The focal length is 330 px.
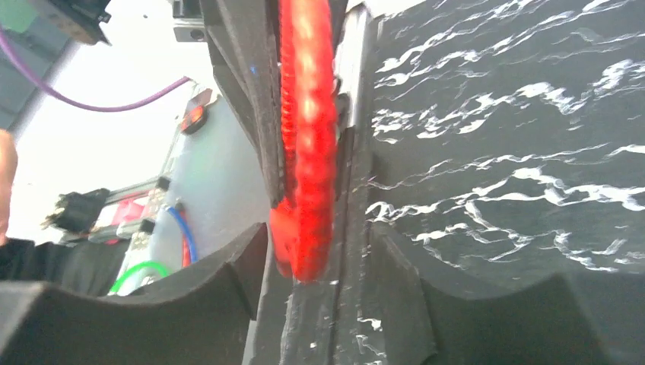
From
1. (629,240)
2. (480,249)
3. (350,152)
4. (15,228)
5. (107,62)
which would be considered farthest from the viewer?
(107,62)

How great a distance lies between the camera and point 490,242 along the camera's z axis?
331 millimetres

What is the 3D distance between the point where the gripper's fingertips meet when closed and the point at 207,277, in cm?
7.1

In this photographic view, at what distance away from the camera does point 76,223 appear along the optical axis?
2.847 feet

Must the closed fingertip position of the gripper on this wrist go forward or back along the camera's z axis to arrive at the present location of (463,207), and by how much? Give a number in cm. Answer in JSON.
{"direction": "forward", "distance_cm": 21.3}

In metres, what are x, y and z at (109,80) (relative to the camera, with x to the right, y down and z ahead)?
(-1.317, -0.652, 2.016)

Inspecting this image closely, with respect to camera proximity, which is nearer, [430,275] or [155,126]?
[430,275]

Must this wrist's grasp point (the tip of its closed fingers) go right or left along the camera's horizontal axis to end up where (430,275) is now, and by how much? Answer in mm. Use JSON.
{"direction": "right", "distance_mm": 29}

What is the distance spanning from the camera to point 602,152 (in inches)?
12.14

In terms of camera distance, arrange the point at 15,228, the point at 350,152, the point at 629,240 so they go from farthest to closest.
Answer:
1. the point at 15,228
2. the point at 350,152
3. the point at 629,240

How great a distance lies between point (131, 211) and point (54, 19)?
0.564 m

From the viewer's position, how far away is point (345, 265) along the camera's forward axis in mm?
421

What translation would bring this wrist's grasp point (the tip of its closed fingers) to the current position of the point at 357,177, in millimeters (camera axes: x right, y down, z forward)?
(51, -31, 321)

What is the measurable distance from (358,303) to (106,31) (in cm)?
41.7

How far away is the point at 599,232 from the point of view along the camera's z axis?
11.17 inches

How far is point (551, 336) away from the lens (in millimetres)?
35

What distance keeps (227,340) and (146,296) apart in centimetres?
2.5

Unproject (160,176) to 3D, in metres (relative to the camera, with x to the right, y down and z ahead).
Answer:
(-0.390, -0.024, 0.790)

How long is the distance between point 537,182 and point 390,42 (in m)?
0.342

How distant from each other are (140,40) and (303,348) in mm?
409

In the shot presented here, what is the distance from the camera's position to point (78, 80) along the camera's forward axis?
1.934 m

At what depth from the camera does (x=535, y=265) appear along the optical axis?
300 mm

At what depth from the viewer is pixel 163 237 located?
2.285 feet

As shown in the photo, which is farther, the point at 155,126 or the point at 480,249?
the point at 155,126

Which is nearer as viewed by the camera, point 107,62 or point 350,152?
point 350,152

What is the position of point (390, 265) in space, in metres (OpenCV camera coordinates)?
(0.020, 0.024, 0.100)

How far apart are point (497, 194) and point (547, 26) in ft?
0.751
